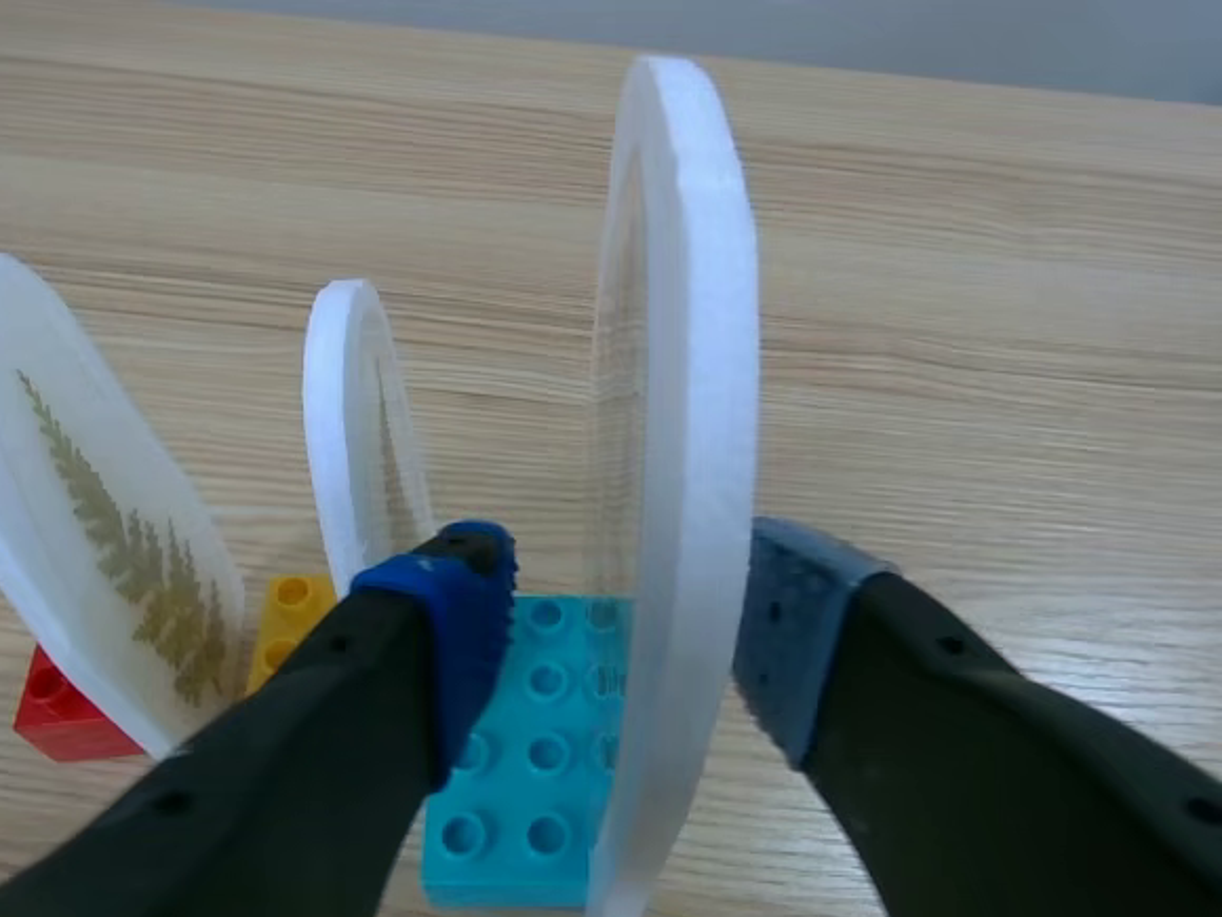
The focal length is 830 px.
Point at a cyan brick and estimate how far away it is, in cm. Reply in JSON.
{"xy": [515, 770], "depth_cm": 14.8}
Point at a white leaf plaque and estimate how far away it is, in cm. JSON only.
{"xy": [685, 380], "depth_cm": 8.2}
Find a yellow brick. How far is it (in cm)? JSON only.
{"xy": [289, 618], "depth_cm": 17.5}
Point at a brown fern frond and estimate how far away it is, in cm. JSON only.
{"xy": [133, 557], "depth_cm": 13.6}
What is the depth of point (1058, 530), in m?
0.233
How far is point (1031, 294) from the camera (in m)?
0.299
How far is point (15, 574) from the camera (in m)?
0.106
